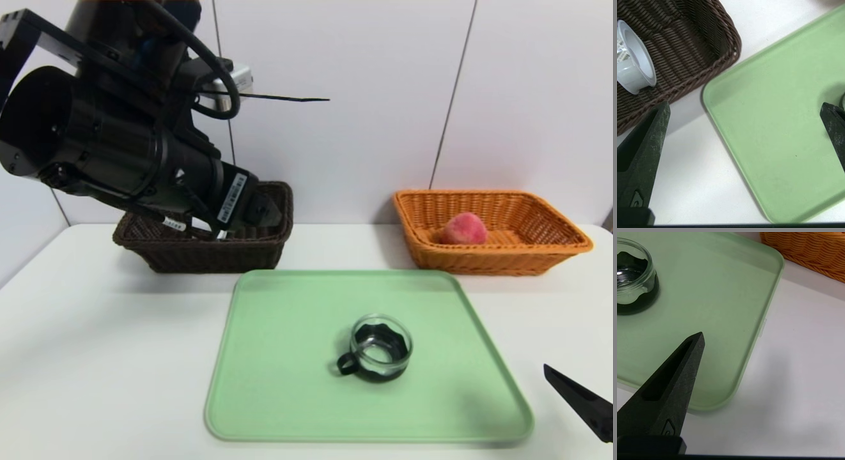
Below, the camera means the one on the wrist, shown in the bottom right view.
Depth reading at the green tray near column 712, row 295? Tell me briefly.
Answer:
Estimated at 28.3 cm.
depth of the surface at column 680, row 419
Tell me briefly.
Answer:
The depth is 8.7 cm.
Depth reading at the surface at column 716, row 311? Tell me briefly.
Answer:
I'd estimate 27.1 cm.
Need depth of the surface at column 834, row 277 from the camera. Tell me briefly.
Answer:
31.4 cm.
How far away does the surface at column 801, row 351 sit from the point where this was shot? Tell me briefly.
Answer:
About 25.1 cm.
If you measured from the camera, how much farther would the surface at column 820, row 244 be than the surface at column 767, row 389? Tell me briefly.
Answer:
Just about 4.3 cm.
